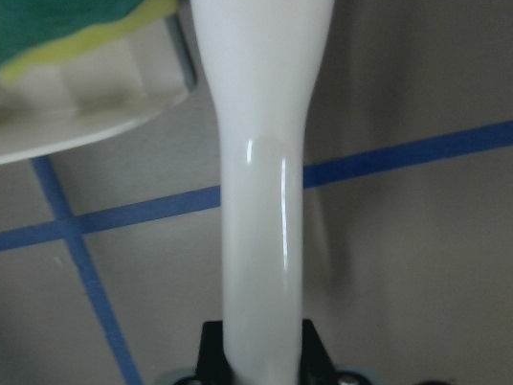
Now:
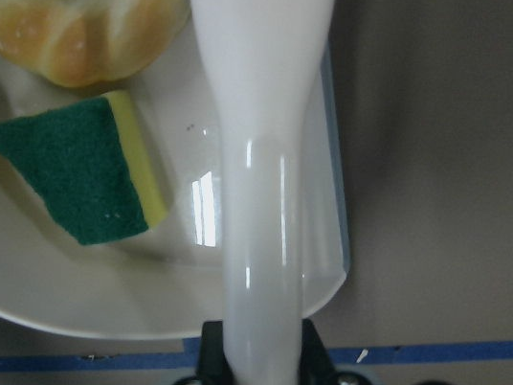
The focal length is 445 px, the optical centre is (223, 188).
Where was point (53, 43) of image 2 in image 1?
out of view
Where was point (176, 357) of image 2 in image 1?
[49, 227]
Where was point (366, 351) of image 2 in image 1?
hidden
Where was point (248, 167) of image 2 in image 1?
moved
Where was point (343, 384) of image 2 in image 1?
on the gripper
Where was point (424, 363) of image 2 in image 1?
hidden
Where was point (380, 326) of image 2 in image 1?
hidden
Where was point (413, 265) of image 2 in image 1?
hidden
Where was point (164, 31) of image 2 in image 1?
out of view
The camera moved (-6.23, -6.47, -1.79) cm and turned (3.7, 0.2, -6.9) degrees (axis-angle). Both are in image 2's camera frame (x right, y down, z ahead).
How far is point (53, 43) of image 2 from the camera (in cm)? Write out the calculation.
Match in image 1: out of view, so can't triangulate
Depth by eye ≈ 17.2 cm
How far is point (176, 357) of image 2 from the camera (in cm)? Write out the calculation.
Match in image 1: (49, 227)
Lens distortion: small
With the camera's turn undone = (49, 227) rotated by (-3.7, -0.2, 6.9) degrees = (41, 235)
Shift in x = 41 - 176 = -135 px
Pixels from centre = 41 - 223 = -182 px
Depth = (focal length * move right - pixels from centre * move ahead) / shift = (445 * (-6.23) - (-182) * (-1.79)) / (-135) = (-2772.35 - 325.78) / (-135) = -3098.13 / (-135) = 22.9 cm
